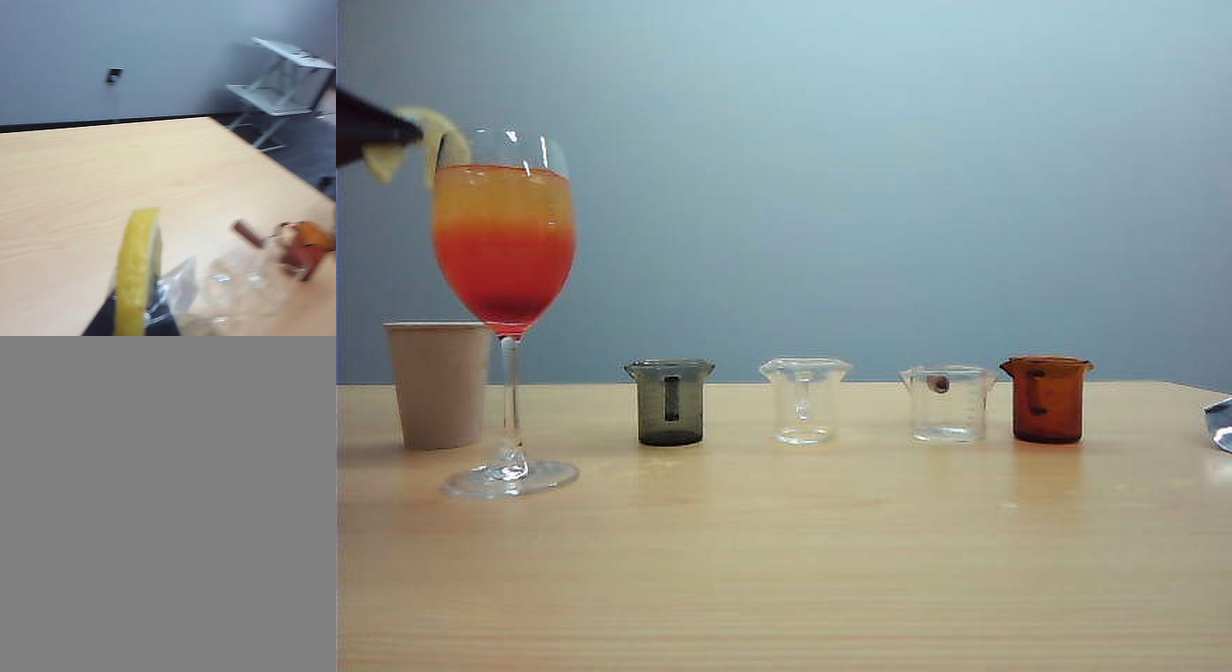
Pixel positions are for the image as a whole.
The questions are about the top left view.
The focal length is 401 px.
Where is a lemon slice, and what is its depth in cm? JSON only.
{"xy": [136, 275], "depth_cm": 9.0}
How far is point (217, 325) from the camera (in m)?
0.431
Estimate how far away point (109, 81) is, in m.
2.256
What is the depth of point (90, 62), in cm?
209.1
